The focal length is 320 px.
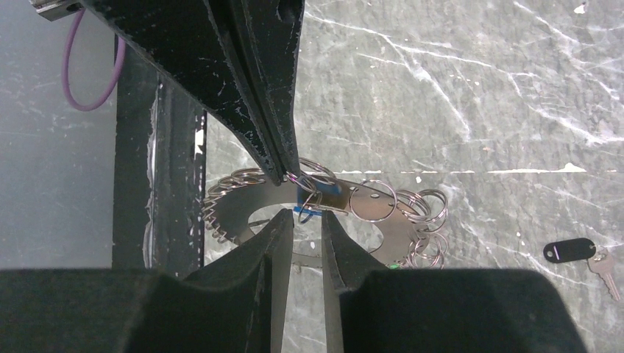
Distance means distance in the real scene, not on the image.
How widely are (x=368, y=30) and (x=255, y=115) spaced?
1.086 feet

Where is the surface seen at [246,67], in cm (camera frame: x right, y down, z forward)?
(-1.9, -2.8, 8.4)

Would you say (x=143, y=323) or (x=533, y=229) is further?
(x=533, y=229)

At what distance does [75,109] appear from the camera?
1.367ft

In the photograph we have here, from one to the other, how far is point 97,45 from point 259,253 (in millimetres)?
471

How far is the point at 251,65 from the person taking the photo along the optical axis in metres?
0.08

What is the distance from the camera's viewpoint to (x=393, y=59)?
0.37 m

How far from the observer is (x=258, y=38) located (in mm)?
77

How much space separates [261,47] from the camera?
0.260 feet

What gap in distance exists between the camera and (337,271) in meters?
0.08

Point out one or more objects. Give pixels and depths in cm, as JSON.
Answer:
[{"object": "black-tagged key", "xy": [570, 251], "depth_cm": 33.7}]

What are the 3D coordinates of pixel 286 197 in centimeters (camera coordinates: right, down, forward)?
(-1.6, 1.2, 16.7)

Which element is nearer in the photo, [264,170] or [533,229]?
[264,170]

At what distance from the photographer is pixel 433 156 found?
363 millimetres

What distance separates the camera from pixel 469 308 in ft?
0.10

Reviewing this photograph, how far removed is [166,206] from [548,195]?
0.44m

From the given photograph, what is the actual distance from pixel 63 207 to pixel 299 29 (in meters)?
0.47

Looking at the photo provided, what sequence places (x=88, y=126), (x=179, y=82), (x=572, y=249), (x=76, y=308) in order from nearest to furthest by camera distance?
(x=76, y=308)
(x=179, y=82)
(x=572, y=249)
(x=88, y=126)
